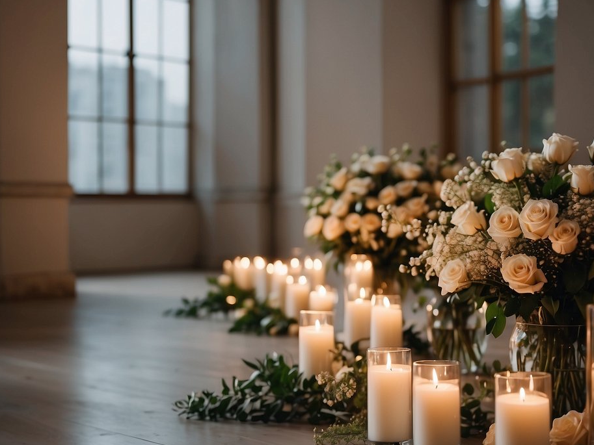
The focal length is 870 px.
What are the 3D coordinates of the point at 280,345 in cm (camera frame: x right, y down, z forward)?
(-9, 66, 462)

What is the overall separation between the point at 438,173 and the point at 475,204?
4.48ft

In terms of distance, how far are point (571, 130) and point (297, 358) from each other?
200 cm

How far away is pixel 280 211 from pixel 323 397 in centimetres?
794

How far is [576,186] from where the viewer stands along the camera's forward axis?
220 centimetres

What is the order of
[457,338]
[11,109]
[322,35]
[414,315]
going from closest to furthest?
1. [457,338]
2. [414,315]
3. [11,109]
4. [322,35]

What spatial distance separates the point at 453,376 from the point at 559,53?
3.19 metres

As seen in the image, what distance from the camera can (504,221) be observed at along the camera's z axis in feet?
7.13

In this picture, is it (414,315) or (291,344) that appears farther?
(414,315)

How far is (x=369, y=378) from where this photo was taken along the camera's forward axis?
7.59ft

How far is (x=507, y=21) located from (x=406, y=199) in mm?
5780

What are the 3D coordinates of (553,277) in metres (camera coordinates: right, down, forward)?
(0.66, 0.14, 2.24)

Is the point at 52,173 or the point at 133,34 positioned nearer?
the point at 52,173

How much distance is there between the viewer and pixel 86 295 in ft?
24.3

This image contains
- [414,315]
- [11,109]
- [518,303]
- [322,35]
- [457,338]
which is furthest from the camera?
[322,35]

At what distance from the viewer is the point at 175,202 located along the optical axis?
35.9ft

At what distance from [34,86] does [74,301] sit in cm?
186

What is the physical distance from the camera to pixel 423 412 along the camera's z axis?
2129mm

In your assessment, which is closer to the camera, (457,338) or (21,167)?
(457,338)

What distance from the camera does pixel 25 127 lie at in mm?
7198

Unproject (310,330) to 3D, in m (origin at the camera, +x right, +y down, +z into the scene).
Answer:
(0.05, 0.36, 2.89)

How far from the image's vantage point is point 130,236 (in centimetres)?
1051

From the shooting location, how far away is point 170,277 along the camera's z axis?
944cm
